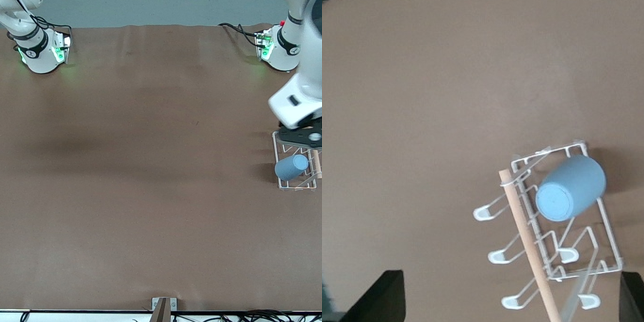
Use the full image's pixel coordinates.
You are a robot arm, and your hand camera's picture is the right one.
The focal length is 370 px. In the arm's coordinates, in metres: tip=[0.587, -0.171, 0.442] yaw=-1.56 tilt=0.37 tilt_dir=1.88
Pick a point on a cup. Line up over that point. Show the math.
Cup: at (570, 190)
Spot straight below the gripper: (625, 142)
Offset right in the image ≈ -0.049 m
Offset up in the image ≈ -0.039 m
Image right, in the arm's axes = (cos(yaw), sin(yaw)) = (cos(-1.56), sin(-1.56)) = (0.011, -1.000)
Image up, in the arm's axes = (-sin(yaw), cos(yaw)) = (1.000, 0.011)
Move = offset right × image right + offset up × image up = -0.049 × (0.011, -1.000) + (-0.039) × (1.000, 0.011) = (-0.040, 0.049) m
Goal = tip + move = (0.587, -0.171) + (-0.040, 0.049) = (0.547, -0.122) m
Distance to move = √((-0.040)² + 0.049²) = 0.063 m
Lined up before the move (within 0.02 m)? 0.063 ≥ 0.02, so no
